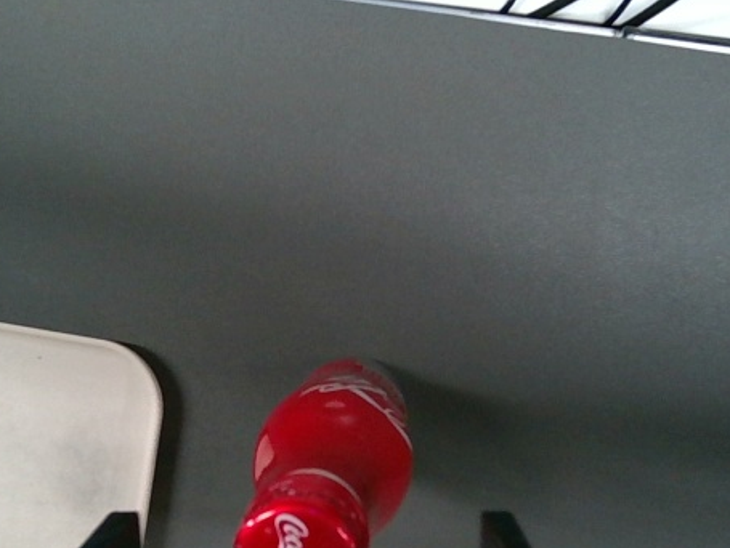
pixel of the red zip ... No red zip visible
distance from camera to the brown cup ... No brown cup in this image
